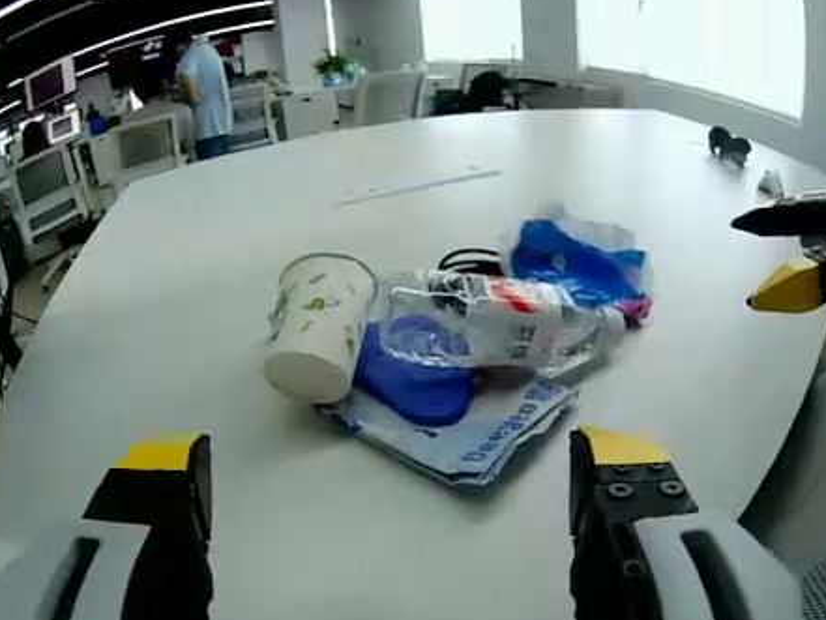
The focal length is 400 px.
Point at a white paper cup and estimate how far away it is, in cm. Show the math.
Location: (328, 287)
Edge pixels: (298, 398), (335, 253)
Span in pixels = √((335 - 298)² + (398 - 253)²) = 150 px
True span ≈ 9.7 cm
Depth = focal length × true span / span in pixels = 400 × 9.7 / 150 = 25.9 cm
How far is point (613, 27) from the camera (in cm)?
200.3
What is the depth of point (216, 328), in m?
0.34
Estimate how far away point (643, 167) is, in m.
0.67
